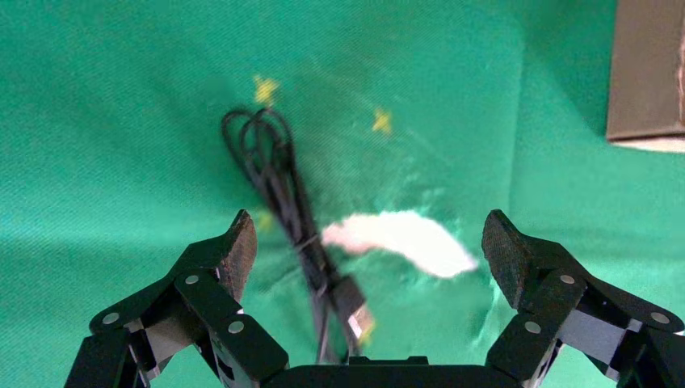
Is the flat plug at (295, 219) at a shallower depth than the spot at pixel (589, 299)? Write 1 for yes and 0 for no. 0
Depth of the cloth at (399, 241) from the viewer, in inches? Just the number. 8.4
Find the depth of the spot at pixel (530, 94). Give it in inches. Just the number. 9.1
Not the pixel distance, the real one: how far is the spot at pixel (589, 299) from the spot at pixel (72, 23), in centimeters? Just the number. 23.2
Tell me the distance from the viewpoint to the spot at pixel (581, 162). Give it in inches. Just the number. 9.7
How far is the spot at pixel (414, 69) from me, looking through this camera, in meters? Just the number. 0.208
